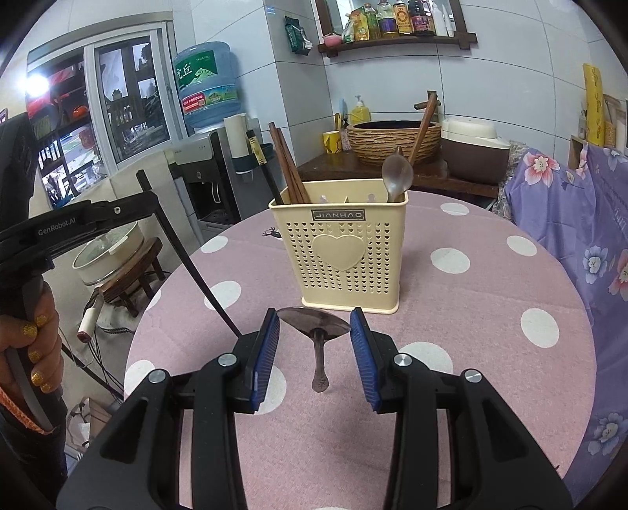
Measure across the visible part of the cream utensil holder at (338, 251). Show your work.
True size ≈ 12.9 cm
Edges: (282, 238), (401, 248)
Size in pixels = √((401 - 282)² + (248 - 238)²) = 119 px
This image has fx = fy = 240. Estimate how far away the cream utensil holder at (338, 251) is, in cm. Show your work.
Distance = focal length × true size / size in pixels = 240 × 12.9 / 119 = 26.0 cm
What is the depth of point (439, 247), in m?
0.39
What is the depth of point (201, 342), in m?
0.30
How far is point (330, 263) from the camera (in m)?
0.27
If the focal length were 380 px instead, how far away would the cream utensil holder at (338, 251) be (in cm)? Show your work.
Distance = focal length × true size / size in pixels = 380 × 12.9 / 119 = 41.2 cm
